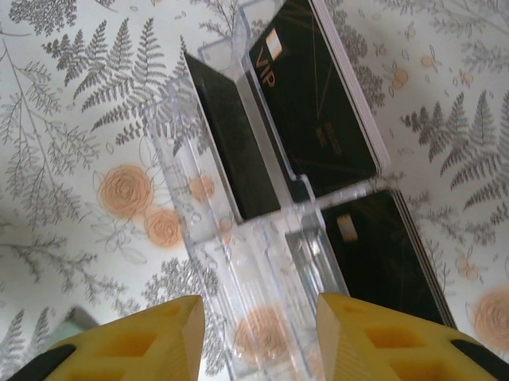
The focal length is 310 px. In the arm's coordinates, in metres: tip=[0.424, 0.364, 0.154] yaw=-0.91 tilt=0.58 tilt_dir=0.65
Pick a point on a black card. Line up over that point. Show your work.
Black card: pixel (319, 127)
Going straight down, the gripper lands at: (257, 266)
Offset right in the image ≈ 0.028 m
Offset up in the image ≈ 0.068 m
Image right, in the arm's axes = (cos(yaw), sin(yaw)) = (cos(-0.91), sin(-0.91)) = (0.614, -0.790)
Image up, in the arm's axes = (-sin(yaw), cos(yaw)) = (0.790, 0.614)
Move = offset right × image right + offset up × image up = 0.028 × (0.614, -0.790) + 0.068 × (0.790, 0.614) = (0.071, 0.020) m
New position = tip + move = (0.424, 0.364) + (0.071, 0.020) = (0.495, 0.384) m
Distance to move = √(0.071² + 0.020²) = 0.074 m
Lined up before the move (within 0.02 m)? 0.074 ≥ 0.02, so no
